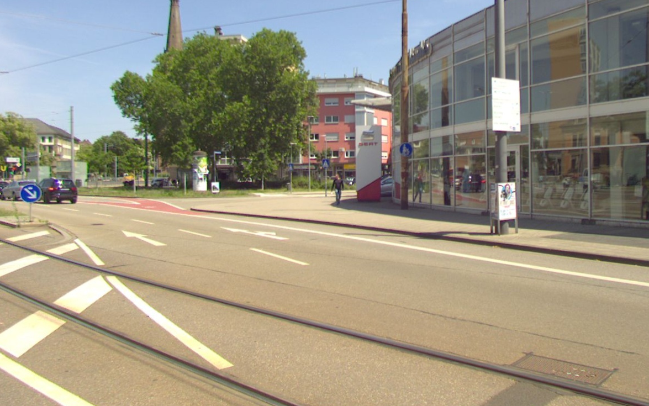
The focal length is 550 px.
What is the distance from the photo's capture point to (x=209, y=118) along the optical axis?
63.5 meters

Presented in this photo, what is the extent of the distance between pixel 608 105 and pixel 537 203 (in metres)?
4.72

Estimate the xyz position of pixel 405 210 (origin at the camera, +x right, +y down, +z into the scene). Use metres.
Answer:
(3.32, 0.31, 22.34)

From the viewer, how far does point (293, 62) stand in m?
64.8

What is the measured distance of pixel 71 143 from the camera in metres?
70.3

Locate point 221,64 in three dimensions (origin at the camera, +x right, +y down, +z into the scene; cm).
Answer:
(-1310, -1721, 7072)

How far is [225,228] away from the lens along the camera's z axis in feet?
59.2

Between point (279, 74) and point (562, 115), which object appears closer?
point (562, 115)

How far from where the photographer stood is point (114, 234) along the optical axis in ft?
52.4

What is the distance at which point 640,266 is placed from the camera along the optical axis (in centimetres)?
855

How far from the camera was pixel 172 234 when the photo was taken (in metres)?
15.6

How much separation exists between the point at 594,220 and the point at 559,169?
10.0 m

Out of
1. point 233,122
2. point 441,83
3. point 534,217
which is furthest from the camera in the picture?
point 233,122

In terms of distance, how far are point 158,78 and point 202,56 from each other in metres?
9.66

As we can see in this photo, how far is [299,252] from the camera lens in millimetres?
11131

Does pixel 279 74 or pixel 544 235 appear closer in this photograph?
pixel 544 235

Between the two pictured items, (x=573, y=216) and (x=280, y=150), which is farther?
(x=280, y=150)

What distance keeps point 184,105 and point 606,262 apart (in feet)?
202

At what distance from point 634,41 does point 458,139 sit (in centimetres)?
724

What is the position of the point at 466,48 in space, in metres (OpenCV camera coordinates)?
(5.55, -5.86, 20.84)

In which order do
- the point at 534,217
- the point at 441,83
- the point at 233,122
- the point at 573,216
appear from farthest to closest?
the point at 233,122
the point at 441,83
the point at 534,217
the point at 573,216

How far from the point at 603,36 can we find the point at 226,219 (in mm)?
15291

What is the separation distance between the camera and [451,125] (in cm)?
2470
